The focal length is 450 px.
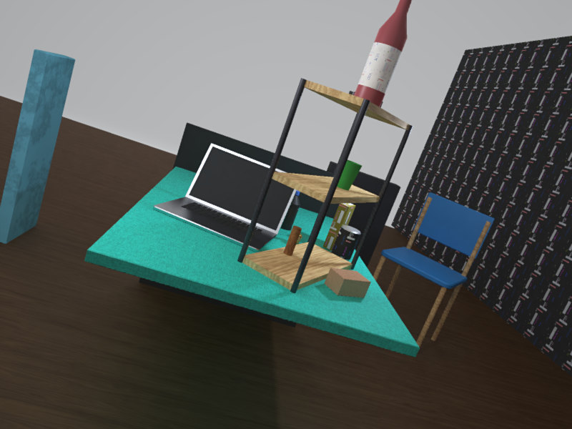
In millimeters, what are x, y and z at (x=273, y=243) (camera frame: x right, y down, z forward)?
(-41, 96, 1501)

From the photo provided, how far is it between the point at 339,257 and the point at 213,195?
0.496 meters

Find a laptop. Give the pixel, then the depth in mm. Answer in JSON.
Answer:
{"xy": [232, 199], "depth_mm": 1615}

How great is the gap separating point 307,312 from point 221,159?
77.8 centimetres

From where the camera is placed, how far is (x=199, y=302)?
2278 millimetres

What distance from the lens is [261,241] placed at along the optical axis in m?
1.435

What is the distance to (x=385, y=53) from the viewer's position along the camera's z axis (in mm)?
1144

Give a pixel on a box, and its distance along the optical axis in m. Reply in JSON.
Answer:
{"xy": [347, 282], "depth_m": 1.247}

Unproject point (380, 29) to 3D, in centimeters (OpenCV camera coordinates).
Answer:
(24.0, -47.1, 115.7)

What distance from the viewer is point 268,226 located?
1.585 meters

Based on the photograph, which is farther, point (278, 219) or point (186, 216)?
point (278, 219)

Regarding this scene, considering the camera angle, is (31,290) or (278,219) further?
(31,290)

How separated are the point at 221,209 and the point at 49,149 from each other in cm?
122.7

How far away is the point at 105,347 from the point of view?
1.687 meters

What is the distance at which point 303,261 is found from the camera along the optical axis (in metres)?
1.136

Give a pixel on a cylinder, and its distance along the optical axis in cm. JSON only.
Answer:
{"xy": [292, 240], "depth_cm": 136.4}

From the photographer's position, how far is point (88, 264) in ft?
7.353

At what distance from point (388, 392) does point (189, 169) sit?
1.379m

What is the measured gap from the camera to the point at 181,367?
68.12 inches

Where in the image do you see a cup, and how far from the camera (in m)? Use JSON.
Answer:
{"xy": [349, 174], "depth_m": 1.321}

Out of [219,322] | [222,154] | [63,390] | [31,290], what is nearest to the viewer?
[63,390]
